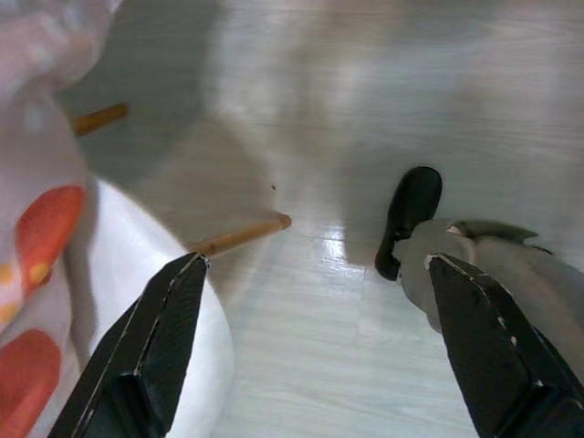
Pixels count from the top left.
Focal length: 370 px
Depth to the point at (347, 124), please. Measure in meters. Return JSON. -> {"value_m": 0.660}
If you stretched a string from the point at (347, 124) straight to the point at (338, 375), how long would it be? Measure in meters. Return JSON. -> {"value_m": 0.477}
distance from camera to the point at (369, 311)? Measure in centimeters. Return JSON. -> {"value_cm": 69.7}
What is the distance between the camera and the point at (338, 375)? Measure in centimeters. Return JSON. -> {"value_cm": 72.4}
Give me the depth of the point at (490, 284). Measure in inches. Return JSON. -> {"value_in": 3.5}
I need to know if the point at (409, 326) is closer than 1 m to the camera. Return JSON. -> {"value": true}
